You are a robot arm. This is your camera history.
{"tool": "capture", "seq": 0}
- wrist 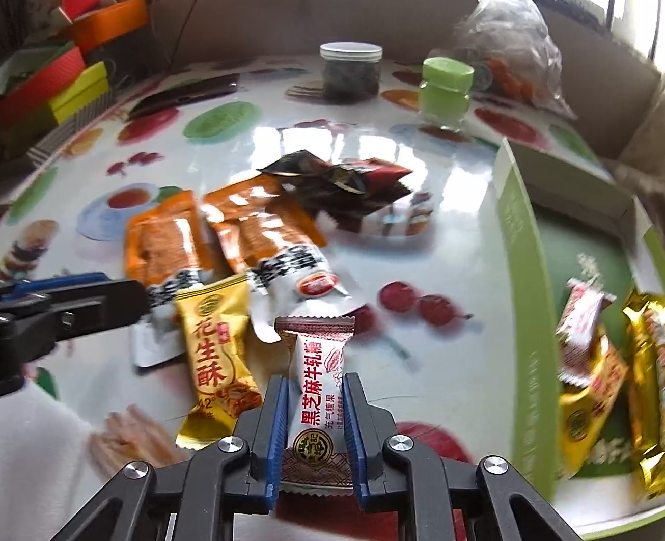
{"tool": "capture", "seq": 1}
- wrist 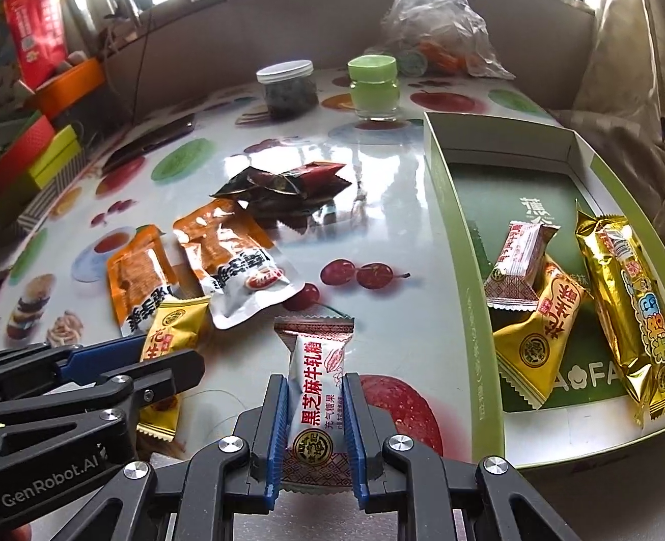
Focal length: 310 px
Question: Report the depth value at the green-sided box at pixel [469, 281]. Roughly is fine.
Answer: Around 13 cm.

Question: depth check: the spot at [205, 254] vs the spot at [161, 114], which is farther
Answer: That's the spot at [161, 114].

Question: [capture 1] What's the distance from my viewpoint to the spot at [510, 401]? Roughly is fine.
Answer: 11 cm from the camera.

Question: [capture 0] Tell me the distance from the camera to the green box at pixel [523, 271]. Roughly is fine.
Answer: About 14 cm from the camera.

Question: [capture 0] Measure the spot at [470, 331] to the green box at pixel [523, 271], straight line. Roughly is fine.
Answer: Around 4 cm, point to point.

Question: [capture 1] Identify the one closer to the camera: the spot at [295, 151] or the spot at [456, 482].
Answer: Pretty sure it's the spot at [456, 482].

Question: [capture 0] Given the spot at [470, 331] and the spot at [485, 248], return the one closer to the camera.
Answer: That's the spot at [470, 331].

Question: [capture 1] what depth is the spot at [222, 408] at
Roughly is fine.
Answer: 13 cm, roughly.

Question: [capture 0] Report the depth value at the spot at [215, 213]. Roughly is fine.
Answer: 18 cm from the camera.

